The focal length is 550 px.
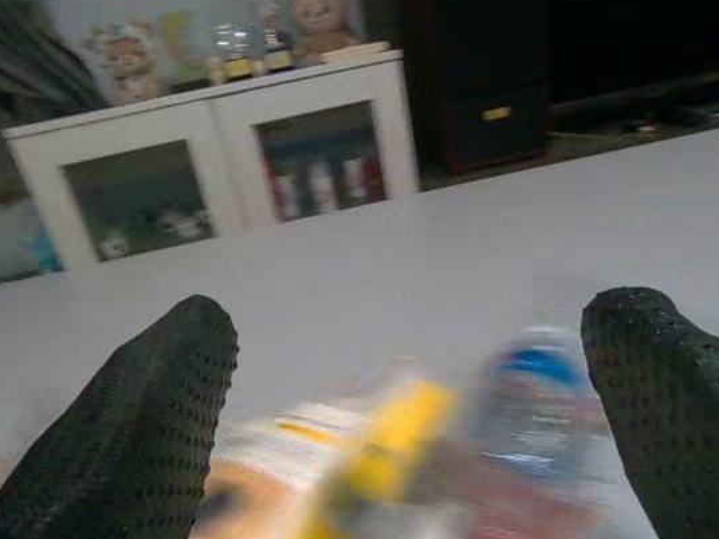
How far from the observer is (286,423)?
0.206 meters

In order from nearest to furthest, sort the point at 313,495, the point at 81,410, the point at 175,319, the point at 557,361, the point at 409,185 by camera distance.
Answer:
the point at 81,410 → the point at 175,319 → the point at 313,495 → the point at 557,361 → the point at 409,185

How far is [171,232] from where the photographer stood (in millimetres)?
1121

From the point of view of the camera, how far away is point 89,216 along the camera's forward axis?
1072 millimetres

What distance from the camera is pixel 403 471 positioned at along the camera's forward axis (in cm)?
18.7

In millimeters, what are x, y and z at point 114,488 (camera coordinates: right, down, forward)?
(-27, 24, 60)

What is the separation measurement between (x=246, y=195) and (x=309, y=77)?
0.850 feet

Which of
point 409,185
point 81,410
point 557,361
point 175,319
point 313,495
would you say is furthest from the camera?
point 409,185

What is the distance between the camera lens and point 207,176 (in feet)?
3.522

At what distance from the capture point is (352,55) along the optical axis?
106.7 centimetres

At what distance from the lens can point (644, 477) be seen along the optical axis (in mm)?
82

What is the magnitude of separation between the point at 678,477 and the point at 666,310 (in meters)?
0.024

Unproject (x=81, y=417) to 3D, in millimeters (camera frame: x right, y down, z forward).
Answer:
(-33, 18, 65)

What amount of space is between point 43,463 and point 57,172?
3.635 ft

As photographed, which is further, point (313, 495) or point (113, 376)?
point (313, 495)

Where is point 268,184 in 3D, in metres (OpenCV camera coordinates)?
(-0.183, -0.171, 1.108)

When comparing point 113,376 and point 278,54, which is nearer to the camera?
point 113,376

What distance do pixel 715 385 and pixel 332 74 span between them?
105.8 cm

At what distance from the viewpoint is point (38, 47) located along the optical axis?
1192 millimetres

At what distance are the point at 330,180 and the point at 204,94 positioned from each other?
11.87 inches

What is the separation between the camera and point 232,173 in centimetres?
108.2

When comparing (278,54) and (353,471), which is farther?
(278,54)
